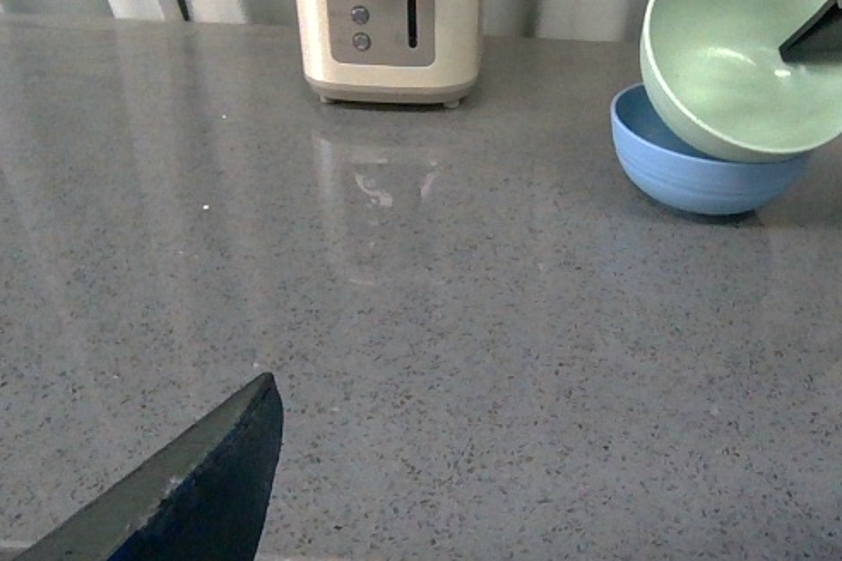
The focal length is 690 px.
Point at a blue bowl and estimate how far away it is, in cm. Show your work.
Position in the image: (670, 170)
Edge pixels: (611, 126), (774, 196)
Apparent size = sqrt((774 - 611)^2 + (196 - 126)^2) = 177 px
Actual size ≈ 11.0 cm
Distance from the camera = focal length * actual size / apparent size = 690 * 11.0 / 177 = 42.9 cm
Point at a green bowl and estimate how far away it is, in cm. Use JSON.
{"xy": [723, 14], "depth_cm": 45.1}
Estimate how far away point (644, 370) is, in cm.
32.1
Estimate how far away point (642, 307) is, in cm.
36.4
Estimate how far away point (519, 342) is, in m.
0.335
